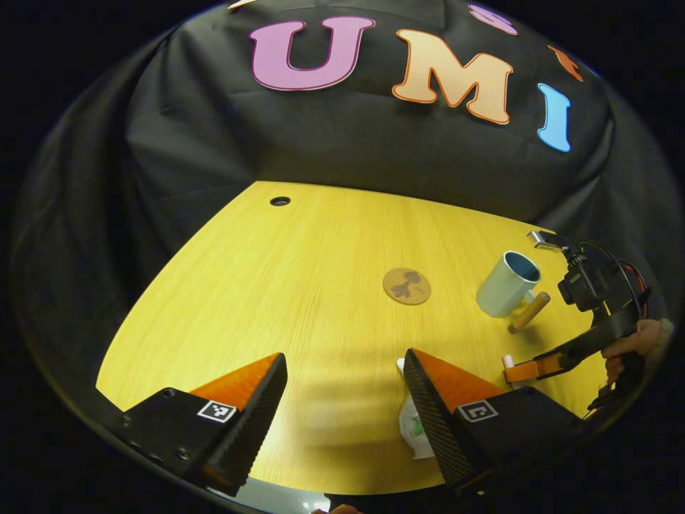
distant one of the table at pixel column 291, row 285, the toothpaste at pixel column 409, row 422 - the table
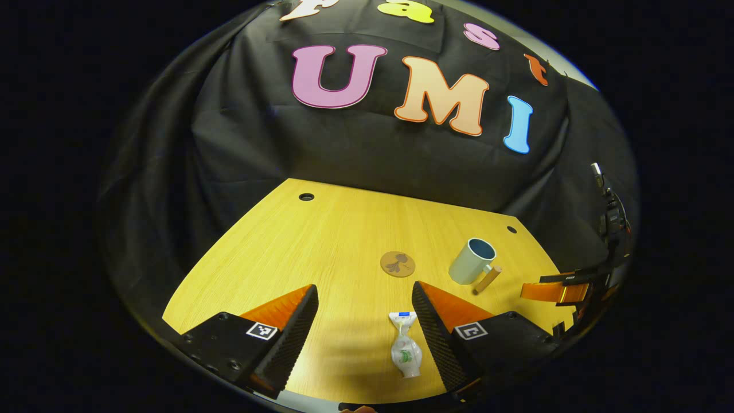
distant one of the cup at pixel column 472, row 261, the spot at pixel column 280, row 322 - the cup at pixel column 472, row 261
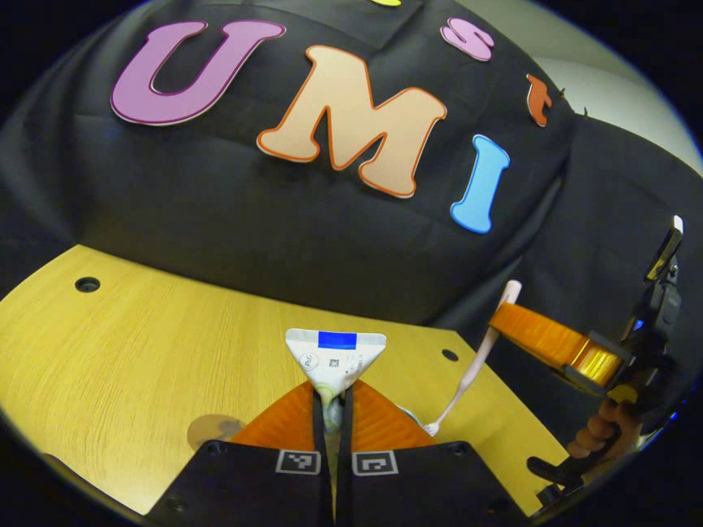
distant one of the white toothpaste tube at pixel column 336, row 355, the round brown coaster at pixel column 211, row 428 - the round brown coaster
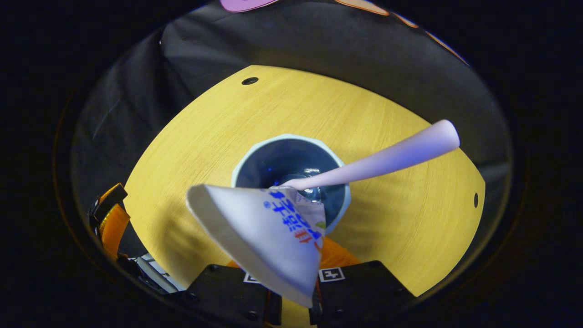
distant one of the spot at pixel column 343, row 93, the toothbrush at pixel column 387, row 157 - the spot at pixel column 343, row 93
